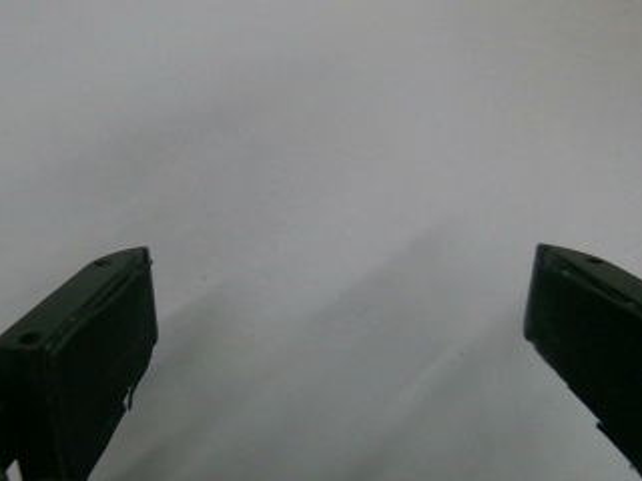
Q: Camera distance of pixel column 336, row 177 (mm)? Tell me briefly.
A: From the lens, pixel column 336, row 177 is about 136 millimeters away.
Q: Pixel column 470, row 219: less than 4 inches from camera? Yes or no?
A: no
